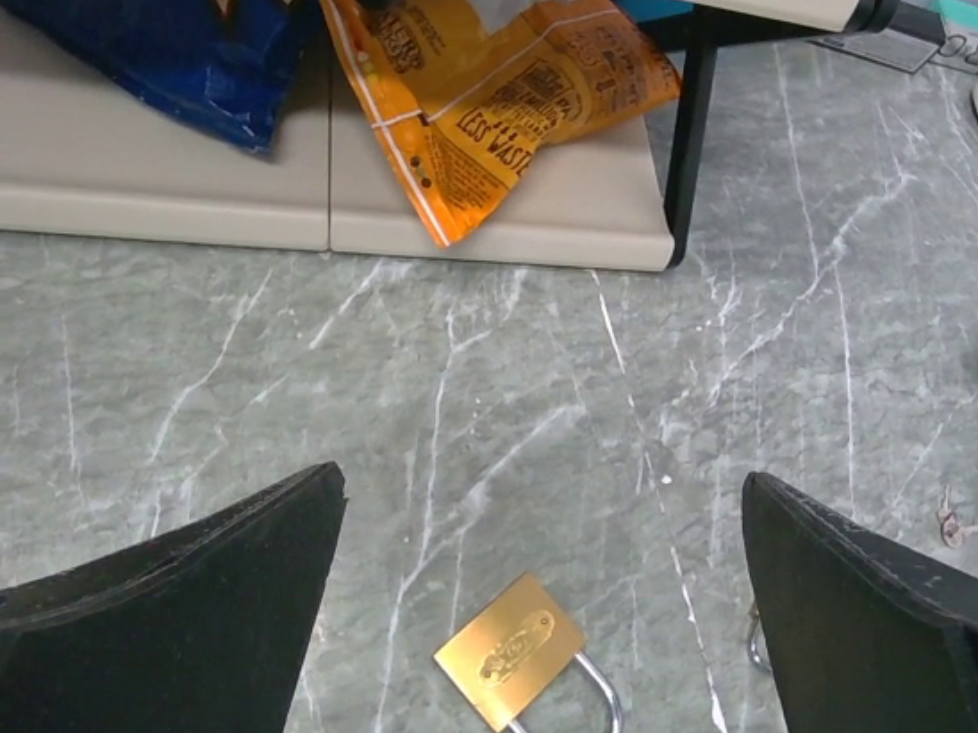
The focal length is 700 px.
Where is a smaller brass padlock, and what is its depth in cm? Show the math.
Pixel: (507, 655)
Opposite edges: (493, 730), (582, 653)
Span in pixels = √((582 - 493)² + (730 - 653)²) = 118 px
True span ≈ 6.2 cm
Depth = focal length · true span / span in pixels = 700 · 6.2 / 118 = 36.8 cm
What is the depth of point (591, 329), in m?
0.474
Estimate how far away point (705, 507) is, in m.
0.444
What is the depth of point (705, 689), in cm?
39.6
